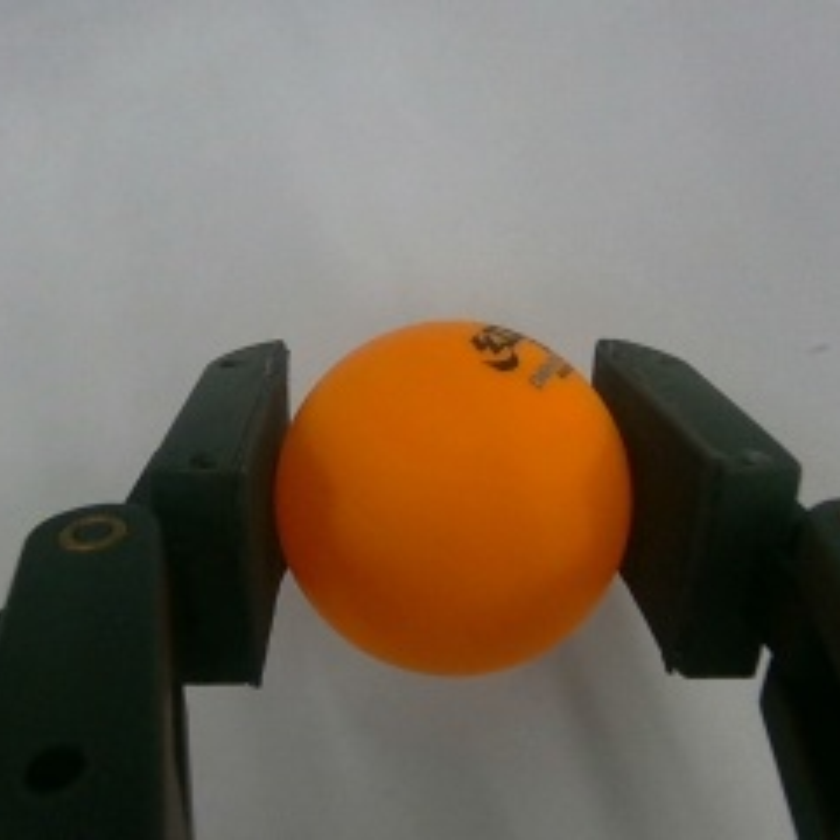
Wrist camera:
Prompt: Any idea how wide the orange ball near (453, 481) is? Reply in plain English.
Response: For the orange ball near (453, 481), the width is 40 mm.

